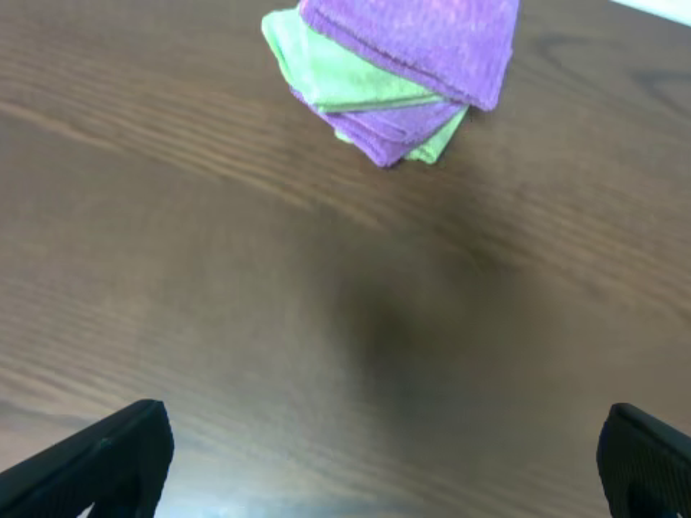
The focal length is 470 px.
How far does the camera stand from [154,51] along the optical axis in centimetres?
41.5

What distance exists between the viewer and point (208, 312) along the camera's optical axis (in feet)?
1.100

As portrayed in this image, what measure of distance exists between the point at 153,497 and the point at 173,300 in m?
0.257

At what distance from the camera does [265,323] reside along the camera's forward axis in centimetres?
33.5

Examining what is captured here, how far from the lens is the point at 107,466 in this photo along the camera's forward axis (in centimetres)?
7.9

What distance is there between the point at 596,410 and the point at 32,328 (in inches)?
15.56

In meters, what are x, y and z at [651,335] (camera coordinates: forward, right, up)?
(0.347, 0.240, -0.061)

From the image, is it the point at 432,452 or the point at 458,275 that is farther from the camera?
the point at 458,275

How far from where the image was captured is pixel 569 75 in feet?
1.440

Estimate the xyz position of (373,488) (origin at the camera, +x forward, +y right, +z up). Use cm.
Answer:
(30.0, 1.8, -14.8)

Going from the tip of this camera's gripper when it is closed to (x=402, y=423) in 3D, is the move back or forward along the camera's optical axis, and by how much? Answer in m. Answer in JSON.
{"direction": "forward", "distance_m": 0.220}

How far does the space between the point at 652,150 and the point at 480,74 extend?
213mm

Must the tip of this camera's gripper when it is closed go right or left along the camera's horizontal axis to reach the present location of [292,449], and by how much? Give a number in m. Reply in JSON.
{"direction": "left", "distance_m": 0.040}

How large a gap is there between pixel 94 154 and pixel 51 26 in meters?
0.139

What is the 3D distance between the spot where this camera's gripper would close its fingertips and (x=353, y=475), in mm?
233

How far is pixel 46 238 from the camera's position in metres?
0.348

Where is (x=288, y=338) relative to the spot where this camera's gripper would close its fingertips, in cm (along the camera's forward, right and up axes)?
(23.6, -4.5, -2.2)

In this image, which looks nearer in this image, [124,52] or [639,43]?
[124,52]

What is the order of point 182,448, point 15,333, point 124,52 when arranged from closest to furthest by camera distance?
point 182,448
point 15,333
point 124,52

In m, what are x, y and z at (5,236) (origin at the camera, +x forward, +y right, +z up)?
(0.347, -0.240, 0.016)

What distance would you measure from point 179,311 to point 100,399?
72 mm

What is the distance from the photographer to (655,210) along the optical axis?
0.389 meters

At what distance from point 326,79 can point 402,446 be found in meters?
0.255

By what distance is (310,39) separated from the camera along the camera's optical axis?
0.329 m

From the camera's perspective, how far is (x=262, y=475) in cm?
29.9

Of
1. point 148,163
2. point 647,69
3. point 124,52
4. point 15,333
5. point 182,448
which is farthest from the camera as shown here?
point 647,69

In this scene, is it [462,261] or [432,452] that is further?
[462,261]
